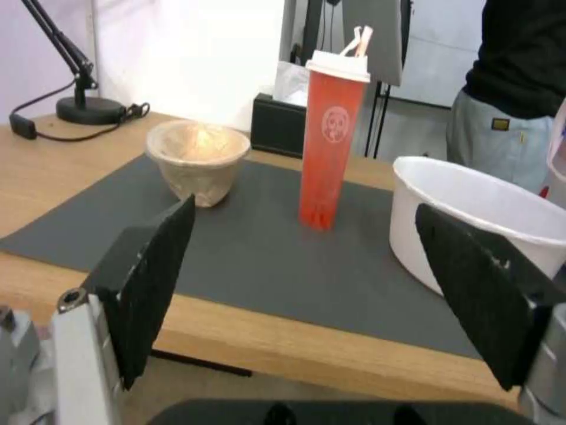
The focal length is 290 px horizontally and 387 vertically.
| measured depth of pixel column 349, row 127 | 39 cm. |
| measured distance pixel column 374, row 332 to pixel column 128, row 64 | 89 cm. |
| pixel column 374, row 332 camera range | 29 cm. |
